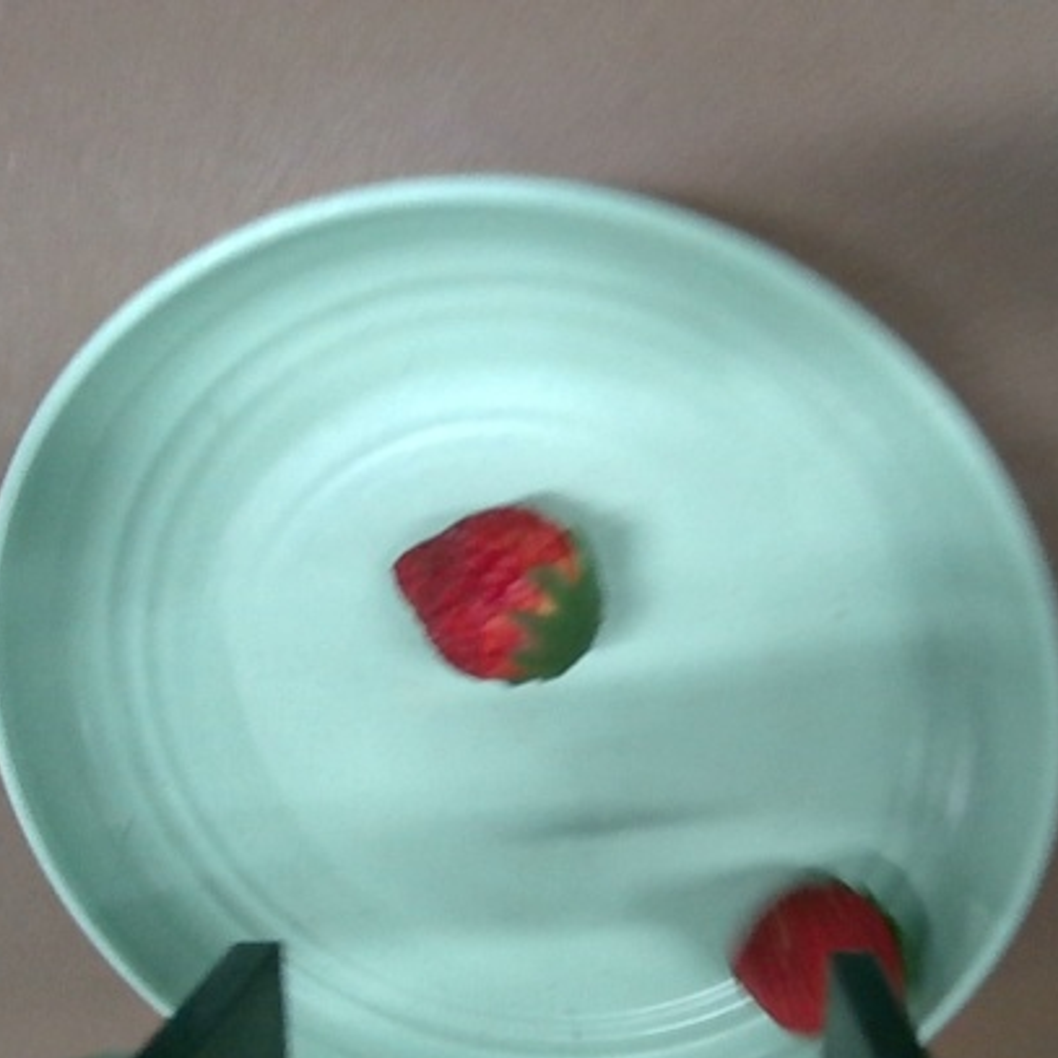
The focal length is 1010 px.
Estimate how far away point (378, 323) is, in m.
0.175
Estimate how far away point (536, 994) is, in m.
0.230
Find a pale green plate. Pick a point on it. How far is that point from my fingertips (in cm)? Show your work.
Where the fingertips would meet: pixel (556, 1015), depth: about 16.4 cm
Pale green plate: pixel (120, 859), depth: about 21.2 cm
Ahead = object depth - fingertip depth = 21.2 - 16.4 = 4.8 cm
Right of the fingertips: about -9.5 cm
Down from the fingertips: about -1.5 cm
Distance = sqrt(ahead^2 + right^2 + down^2) = sqrt(4.8^2 + (-9.5)^2 + (-1.5)^2) = 10.7 cm
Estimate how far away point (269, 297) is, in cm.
16.8
